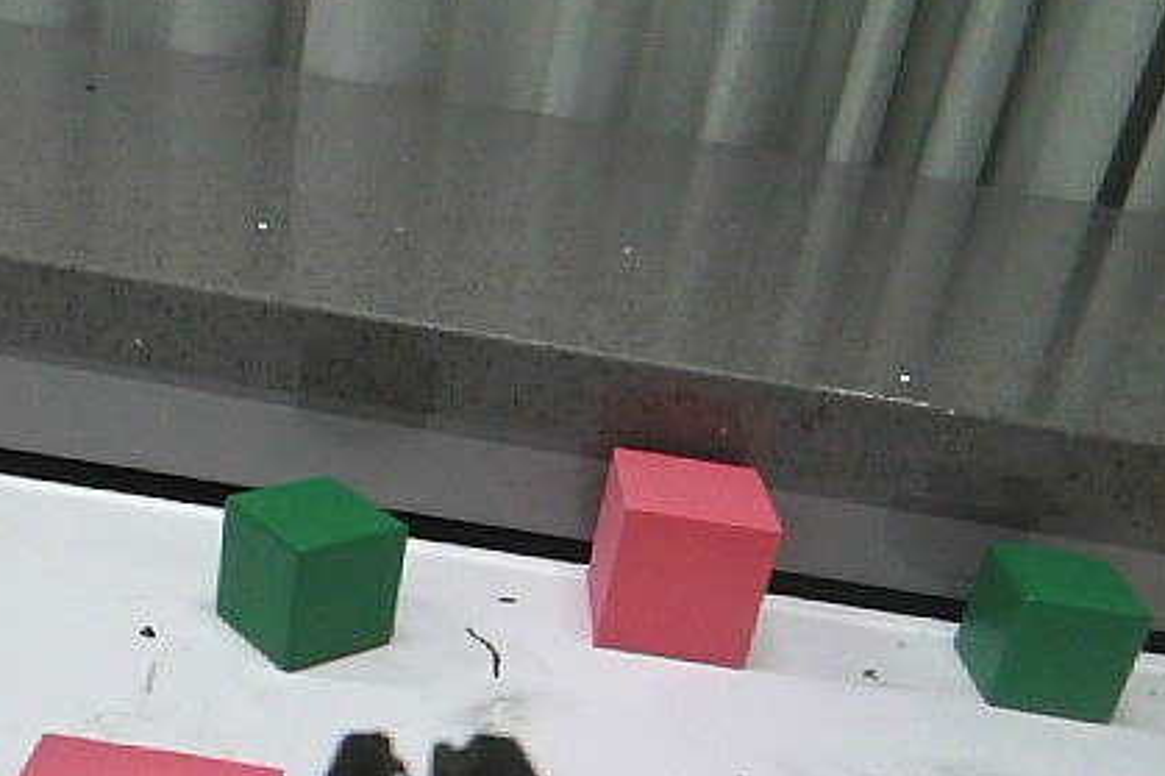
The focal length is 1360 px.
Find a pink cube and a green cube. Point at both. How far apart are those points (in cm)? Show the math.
Pink cube: at (685, 543), depth ≈ 50.8 cm
Green cube: at (310, 549), depth ≈ 46.2 cm
Gap across the image ≈ 13.5 cm
Depth gap = 50.8 - 46.2 = 4.6 cm
Distance = sqrt(gap across the image^2 + depth gap^2) = sqrt(13.5^2 + 4.6^2) = 14.3 cm
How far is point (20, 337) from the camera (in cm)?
56.7
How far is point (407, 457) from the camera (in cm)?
58.3
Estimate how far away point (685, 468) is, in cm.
54.9
